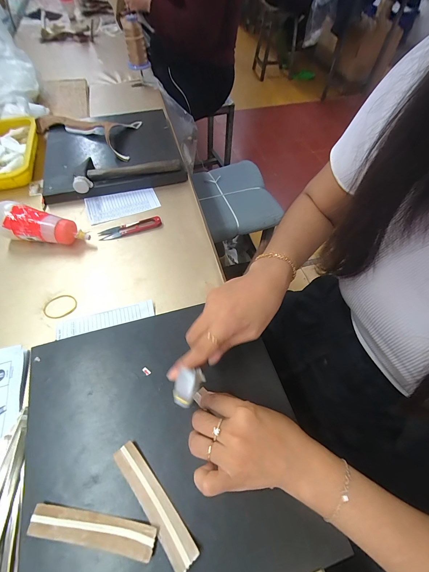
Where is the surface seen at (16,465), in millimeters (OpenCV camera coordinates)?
(-220, 200, 284)

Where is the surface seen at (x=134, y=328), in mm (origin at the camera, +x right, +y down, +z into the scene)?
(-114, 61, 362)

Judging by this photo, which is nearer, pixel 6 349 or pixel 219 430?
pixel 219 430

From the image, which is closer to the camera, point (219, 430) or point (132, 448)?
point (219, 430)

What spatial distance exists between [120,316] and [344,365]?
345mm

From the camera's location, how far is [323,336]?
0.413m

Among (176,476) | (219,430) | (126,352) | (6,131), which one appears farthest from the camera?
(6,131)

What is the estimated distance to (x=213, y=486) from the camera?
22.1 cm

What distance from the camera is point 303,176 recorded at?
1760 millimetres

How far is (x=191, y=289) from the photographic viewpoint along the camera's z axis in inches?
16.66

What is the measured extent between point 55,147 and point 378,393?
2.572 ft

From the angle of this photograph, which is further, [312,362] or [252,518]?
[312,362]

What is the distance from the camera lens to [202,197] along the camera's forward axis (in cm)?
85.6

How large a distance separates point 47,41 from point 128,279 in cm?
122.9

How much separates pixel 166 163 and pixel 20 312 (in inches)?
15.23

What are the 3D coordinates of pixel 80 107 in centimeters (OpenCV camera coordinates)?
(-39.4, -52.3, 74.7)

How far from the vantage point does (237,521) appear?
10.09 inches

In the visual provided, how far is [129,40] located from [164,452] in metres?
0.999

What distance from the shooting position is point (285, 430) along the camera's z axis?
244 mm

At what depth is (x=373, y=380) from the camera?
344 millimetres

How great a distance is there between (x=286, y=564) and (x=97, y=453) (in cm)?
21.6

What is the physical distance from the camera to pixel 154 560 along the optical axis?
0.776 feet

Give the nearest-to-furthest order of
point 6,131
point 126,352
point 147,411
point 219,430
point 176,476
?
1. point 219,430
2. point 176,476
3. point 147,411
4. point 126,352
5. point 6,131
